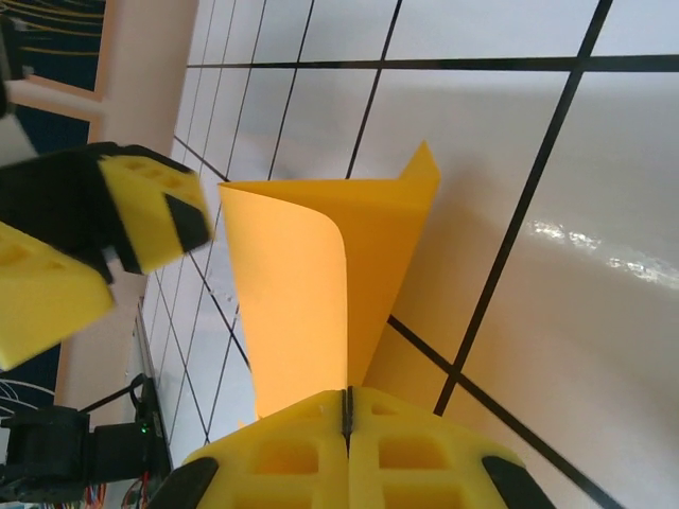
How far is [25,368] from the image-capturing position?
698 millimetres

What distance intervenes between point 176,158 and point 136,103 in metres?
0.117

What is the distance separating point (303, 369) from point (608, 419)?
0.083 m

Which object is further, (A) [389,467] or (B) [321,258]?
(B) [321,258]

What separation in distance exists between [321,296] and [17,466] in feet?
1.485

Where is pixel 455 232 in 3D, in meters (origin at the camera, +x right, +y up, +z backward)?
(0.041, 0.009, -0.146)

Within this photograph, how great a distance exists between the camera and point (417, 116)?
0.169 m

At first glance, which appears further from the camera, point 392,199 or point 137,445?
point 137,445

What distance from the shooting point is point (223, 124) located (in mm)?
405

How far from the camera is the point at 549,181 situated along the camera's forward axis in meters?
0.119

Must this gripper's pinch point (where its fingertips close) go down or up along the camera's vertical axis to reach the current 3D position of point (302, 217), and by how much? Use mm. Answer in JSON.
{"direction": "up", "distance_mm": 45}

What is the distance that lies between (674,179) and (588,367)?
4.8cm

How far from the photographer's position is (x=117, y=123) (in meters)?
0.617

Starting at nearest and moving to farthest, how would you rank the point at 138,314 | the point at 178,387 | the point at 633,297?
the point at 633,297 → the point at 178,387 → the point at 138,314

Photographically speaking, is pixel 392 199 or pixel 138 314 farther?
pixel 138 314

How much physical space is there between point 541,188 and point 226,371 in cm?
27.7

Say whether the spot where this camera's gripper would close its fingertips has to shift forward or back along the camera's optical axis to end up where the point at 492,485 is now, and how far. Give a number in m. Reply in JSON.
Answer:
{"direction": "back", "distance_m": 0.038}

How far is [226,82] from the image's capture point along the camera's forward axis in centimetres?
41.3

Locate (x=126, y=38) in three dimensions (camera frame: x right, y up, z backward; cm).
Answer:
(-30.0, 31.1, -58.5)

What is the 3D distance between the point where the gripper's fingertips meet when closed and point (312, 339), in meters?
0.036

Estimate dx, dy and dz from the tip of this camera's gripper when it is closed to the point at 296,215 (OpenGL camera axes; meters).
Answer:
(-0.014, 0.046, -0.020)

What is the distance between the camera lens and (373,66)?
0.654 ft

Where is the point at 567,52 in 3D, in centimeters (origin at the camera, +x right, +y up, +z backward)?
(6.5, 5.9, -11.8)

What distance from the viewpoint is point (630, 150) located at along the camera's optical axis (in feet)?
0.334

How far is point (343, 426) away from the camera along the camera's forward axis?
7.2cm

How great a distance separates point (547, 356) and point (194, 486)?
9.6 centimetres

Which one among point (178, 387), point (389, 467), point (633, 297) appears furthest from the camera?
point (178, 387)
